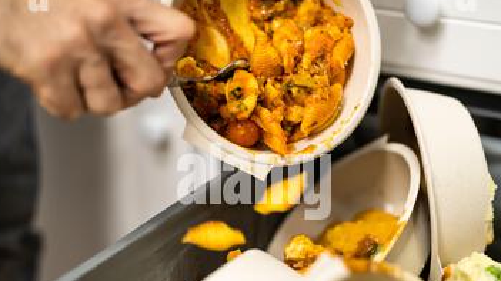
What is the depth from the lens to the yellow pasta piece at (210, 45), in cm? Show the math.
Edges: (214, 26), (214, 68)
Real size across the line of sight ≈ 4.0 cm
Apparent size = 68 − 26 = 42 px
Focal length ≈ 770 px
Distance from the camera = focal length × real size / apparent size = 770 × 4.0 / 42 = 73.3 cm
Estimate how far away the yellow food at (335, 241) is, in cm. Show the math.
Edges: (285, 262), (400, 223)
Real size across the line of sight ≈ 13.0 cm
Apparent size = √((400 − 285)² + (262 − 223)²) = 121 px
Distance from the camera = focal length × real size / apparent size = 770 × 13.0 / 121 = 82.7 cm
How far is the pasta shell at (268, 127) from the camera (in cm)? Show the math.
Edges: (257, 106), (284, 155)
Real size across the line of sight ≈ 5.3 cm
Apparent size = √((284 − 257)² + (155 − 106)²) = 56 px
Distance from the camera = focal length × real size / apparent size = 770 × 5.3 / 56 = 72.9 cm
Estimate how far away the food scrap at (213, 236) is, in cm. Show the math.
Edges: (182, 238), (245, 238)
Real size across the line of sight ≈ 6.4 cm
Apparent size = 245 − 182 = 63 px
Distance from the camera = focal length × real size / apparent size = 770 × 6.4 / 63 = 78.2 cm
